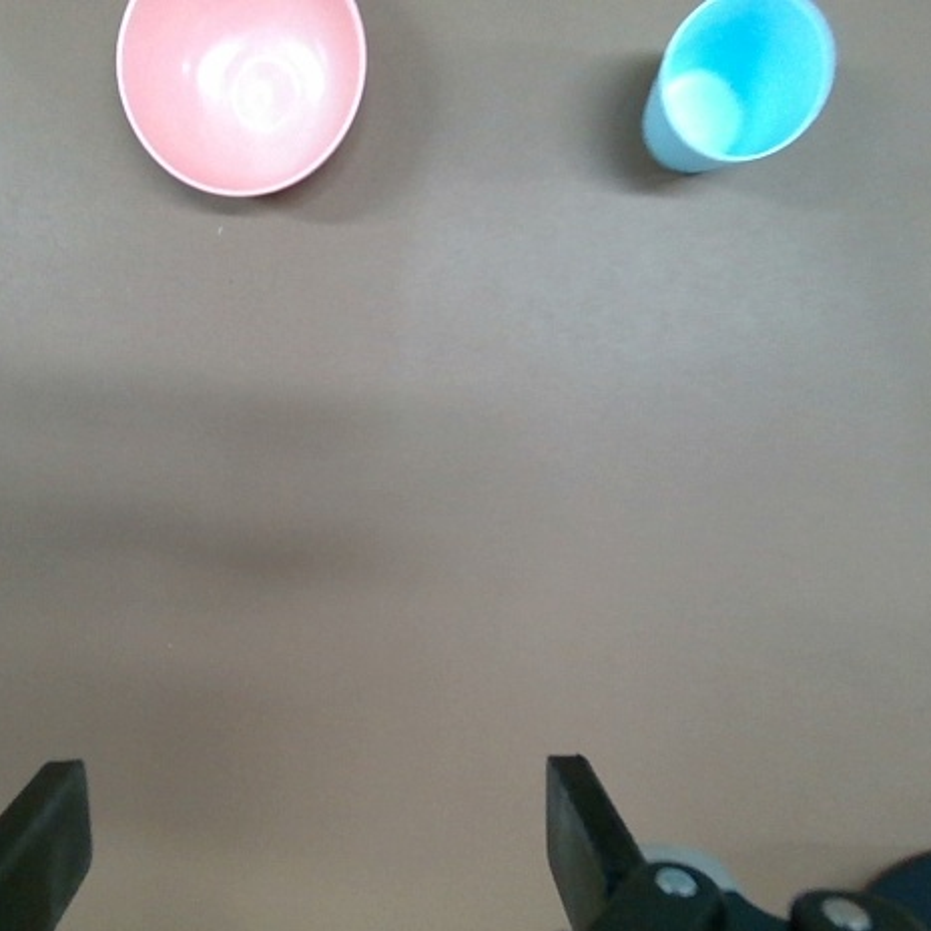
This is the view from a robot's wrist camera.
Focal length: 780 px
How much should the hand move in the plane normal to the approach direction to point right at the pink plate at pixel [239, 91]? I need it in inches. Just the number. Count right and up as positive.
[-2.5, 10.1]
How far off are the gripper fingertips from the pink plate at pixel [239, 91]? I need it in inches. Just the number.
16.4
